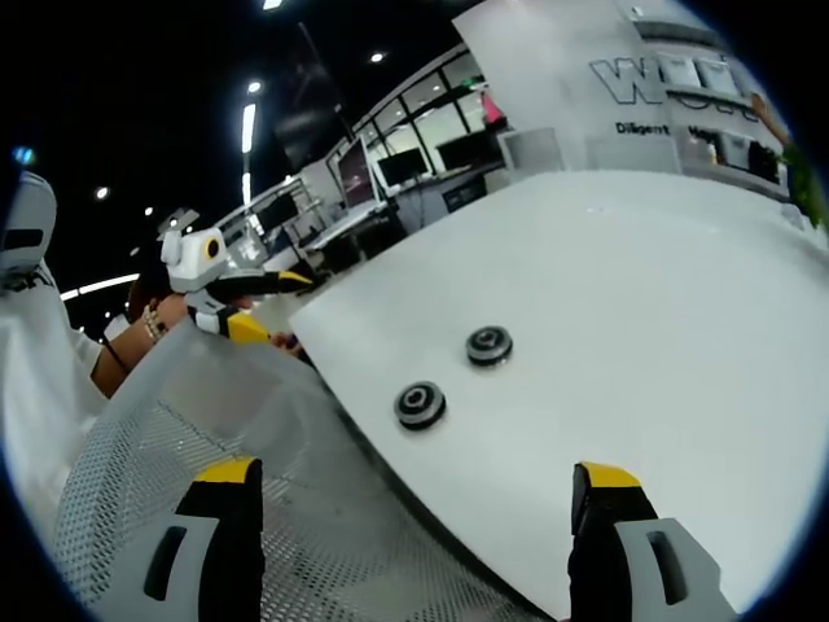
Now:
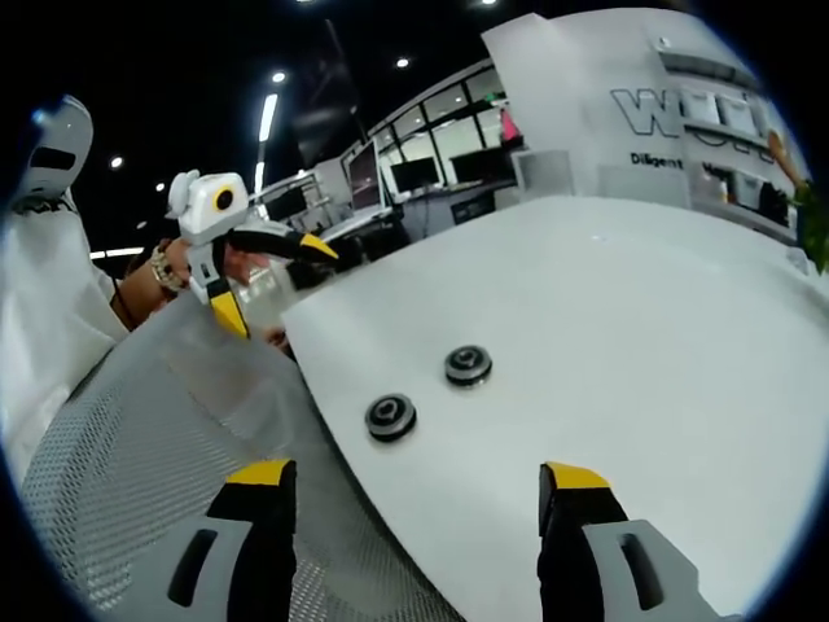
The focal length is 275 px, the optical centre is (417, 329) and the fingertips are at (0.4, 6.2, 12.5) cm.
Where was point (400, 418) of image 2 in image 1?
[429, 405]
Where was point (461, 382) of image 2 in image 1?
[484, 363]
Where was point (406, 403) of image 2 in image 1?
[434, 390]
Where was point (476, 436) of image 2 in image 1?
[505, 414]
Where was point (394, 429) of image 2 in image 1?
[425, 417]
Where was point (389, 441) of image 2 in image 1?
[421, 429]
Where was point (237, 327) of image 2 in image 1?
[257, 330]
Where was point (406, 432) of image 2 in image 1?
[436, 418]
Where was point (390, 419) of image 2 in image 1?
[420, 407]
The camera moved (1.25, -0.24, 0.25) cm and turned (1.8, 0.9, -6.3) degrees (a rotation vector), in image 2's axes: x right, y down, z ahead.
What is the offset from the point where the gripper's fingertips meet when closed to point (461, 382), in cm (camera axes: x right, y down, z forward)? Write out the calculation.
Same point in image 1: (484, 363)
Lens distortion: small
With the camera's turn undone = (484, 363) rotated by (-1.8, -0.9, 6.3) degrees = (475, 379)
Shift in x = 475 - 461 = 14 px
Pixels from centre = 475 - 417 = 58 px
Depth = (focal length · move right - pixels from centre · move ahead) / shift = (275 · 1.25 - 58 · 0.25) / 14 = (343.75 - 14.5) / 14 = 329.25 / 14 = 23.5 cm
Right of the camera ≈ 3.8 cm
Down from the camera ≈ 4.7 cm
From the fingertips = (right, down, depth) - fingertips = (3.8, 4.7, 23.5) - (0.4, 6.2, 12.5) = (3.4, -1.5, 11.0) cm
Between the fingers? no
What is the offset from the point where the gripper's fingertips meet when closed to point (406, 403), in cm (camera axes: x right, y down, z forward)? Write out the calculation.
Same point in image 1: (434, 390)
Lens distortion: too large to triangulate
Estimated depth ≈ 21.7 cm
Right of the camera ≈ -1.0 cm
Down from the camera ≈ 6.0 cm
From the fingertips = (right, down, depth) - fingertips = (-1.0, 6.0, 21.7) - (0.4, 6.2, 12.5) = (-1.4, -0.2, 9.2) cm
Between the fingers? no
